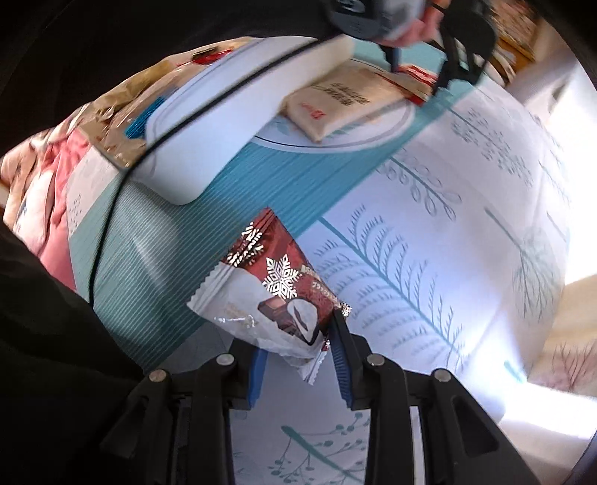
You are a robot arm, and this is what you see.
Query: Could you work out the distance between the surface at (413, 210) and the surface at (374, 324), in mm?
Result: 85
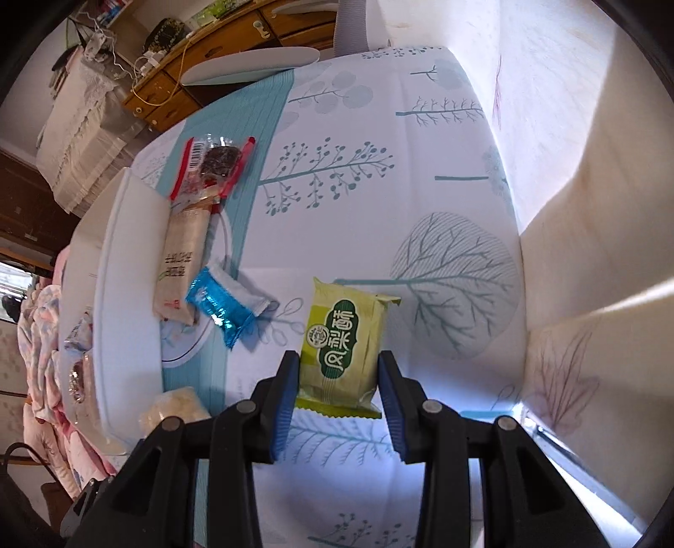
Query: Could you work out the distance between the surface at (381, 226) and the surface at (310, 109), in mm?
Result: 175
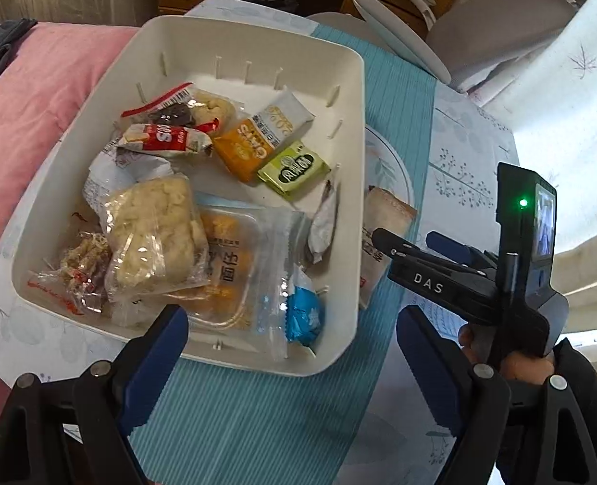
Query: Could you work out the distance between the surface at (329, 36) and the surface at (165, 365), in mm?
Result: 511
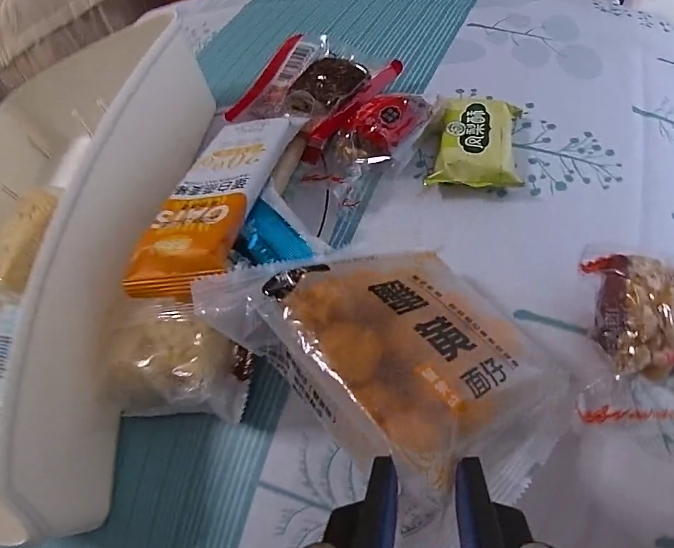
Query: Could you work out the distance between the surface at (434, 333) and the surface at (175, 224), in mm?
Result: 118
